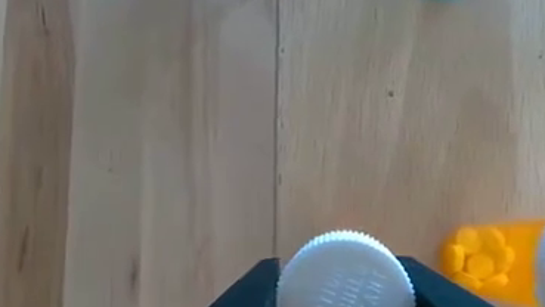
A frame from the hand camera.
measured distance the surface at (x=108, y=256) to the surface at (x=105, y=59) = 12 centimetres
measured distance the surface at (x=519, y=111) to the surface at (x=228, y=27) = 20 centimetres
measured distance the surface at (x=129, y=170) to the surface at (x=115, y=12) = 10 centimetres
